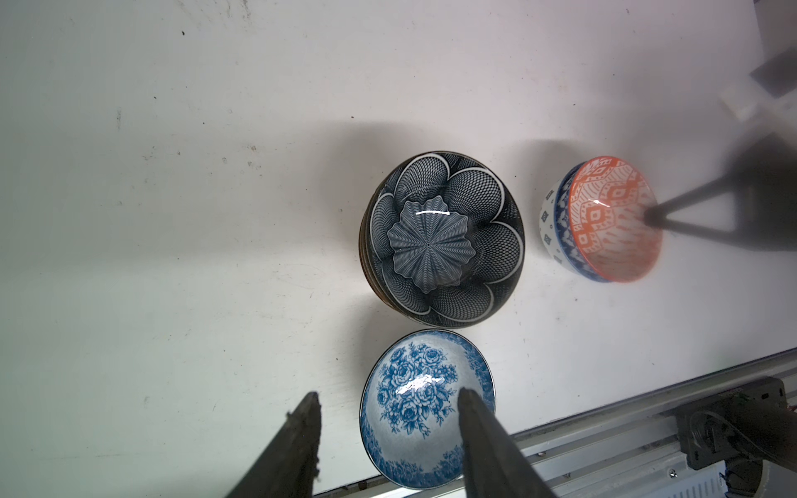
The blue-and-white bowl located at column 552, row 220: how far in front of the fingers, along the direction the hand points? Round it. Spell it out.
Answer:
nineteen centimetres
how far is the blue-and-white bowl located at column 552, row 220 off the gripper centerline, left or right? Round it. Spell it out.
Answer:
right sixteen centimetres
